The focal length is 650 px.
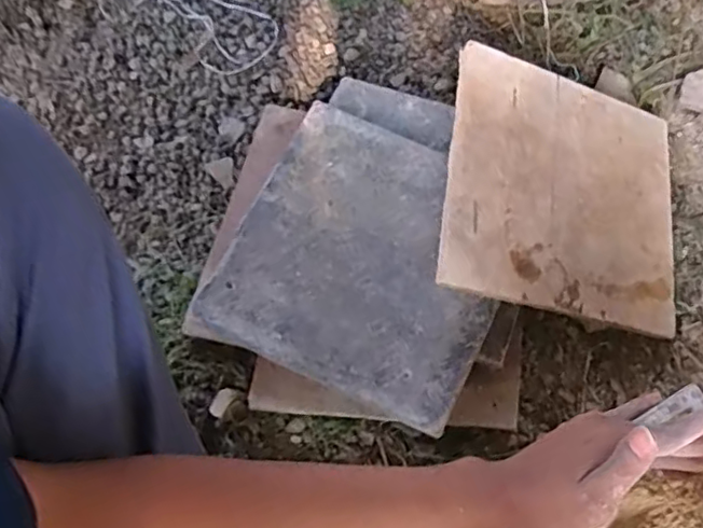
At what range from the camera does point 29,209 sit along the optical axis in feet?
1.14

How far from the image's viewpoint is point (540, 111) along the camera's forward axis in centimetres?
60.4

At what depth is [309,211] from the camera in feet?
2.05

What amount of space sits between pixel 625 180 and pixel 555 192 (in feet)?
0.31

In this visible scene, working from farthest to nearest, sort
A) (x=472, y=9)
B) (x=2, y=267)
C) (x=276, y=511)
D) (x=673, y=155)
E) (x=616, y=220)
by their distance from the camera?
(x=472, y=9) > (x=673, y=155) > (x=616, y=220) > (x=276, y=511) > (x=2, y=267)

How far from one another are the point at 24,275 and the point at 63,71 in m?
0.52

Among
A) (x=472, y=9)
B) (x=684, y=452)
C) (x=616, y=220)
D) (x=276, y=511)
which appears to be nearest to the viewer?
(x=276, y=511)

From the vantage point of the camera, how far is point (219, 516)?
0.36m

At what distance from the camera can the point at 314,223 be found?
2.035ft

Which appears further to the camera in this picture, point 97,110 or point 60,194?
point 97,110

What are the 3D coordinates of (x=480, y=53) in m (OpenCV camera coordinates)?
(0.124, -0.200, 0.603)

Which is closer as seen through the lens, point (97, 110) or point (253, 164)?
point (253, 164)

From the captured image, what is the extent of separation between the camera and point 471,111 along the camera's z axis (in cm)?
58.1

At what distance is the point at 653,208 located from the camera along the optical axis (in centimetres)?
62.1

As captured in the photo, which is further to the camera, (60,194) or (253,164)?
(253,164)

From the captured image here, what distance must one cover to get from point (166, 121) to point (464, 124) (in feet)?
1.13

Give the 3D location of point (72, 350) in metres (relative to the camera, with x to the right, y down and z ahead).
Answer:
(-0.144, 0.046, 0.371)

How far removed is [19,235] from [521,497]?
1.027ft

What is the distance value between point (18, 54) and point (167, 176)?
235mm

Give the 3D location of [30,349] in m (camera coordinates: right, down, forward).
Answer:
(-0.157, 0.043, 0.354)

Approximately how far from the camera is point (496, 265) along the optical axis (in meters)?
0.55

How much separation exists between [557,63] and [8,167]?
57.5 cm

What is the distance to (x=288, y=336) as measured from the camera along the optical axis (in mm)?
583
